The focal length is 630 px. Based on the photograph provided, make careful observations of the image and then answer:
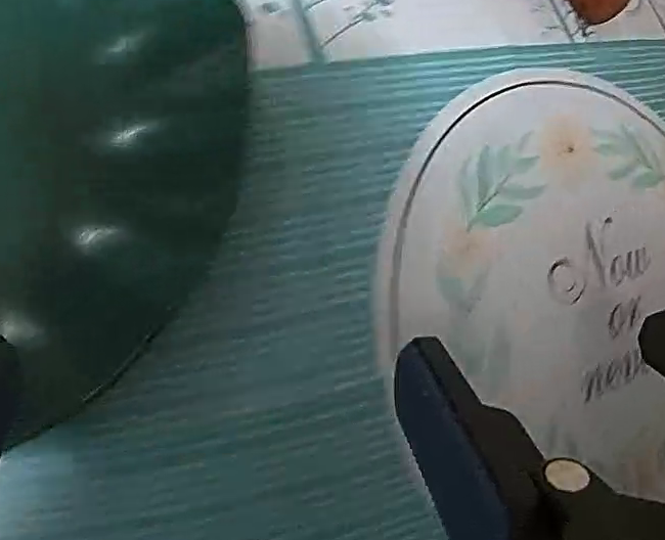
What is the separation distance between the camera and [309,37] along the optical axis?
8.53 inches

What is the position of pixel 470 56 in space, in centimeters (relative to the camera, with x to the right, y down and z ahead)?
(5.7, -8.2, 23.7)

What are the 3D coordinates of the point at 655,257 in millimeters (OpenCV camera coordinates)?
(139, -1, 244)

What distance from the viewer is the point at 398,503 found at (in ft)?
0.618

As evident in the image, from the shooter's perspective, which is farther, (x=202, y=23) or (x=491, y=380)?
(x=491, y=380)

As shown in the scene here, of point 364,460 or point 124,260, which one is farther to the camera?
point 364,460

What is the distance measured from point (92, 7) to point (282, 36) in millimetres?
68

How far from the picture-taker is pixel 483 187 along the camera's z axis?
224 millimetres

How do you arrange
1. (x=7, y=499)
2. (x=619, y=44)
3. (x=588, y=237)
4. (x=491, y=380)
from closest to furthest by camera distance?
(x=7, y=499)
(x=491, y=380)
(x=588, y=237)
(x=619, y=44)

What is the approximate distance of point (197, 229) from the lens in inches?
6.45

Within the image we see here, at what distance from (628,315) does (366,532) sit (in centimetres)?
13.1

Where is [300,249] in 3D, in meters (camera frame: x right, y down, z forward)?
(-0.010, -0.007, 0.197)

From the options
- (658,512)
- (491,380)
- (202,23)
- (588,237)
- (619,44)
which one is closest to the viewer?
(658,512)

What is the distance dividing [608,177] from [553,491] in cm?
19.6

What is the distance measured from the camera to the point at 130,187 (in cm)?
17.2

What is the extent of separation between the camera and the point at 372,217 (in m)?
0.207

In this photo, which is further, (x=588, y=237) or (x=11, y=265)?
(x=588, y=237)

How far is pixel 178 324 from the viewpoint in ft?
0.590

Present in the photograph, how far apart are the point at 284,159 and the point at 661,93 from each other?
0.199m

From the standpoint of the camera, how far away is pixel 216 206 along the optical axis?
165 millimetres

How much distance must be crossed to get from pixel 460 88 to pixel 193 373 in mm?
144

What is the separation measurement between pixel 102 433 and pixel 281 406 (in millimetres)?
53

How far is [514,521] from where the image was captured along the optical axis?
0.254 feet
